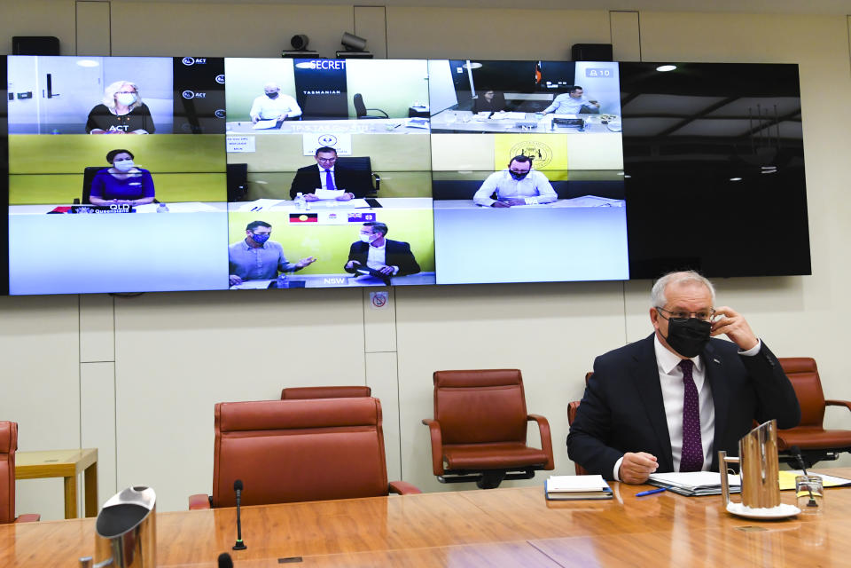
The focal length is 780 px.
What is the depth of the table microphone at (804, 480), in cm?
211.8
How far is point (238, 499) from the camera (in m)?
1.920
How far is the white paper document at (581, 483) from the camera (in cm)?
232.8
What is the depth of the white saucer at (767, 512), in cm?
193.6
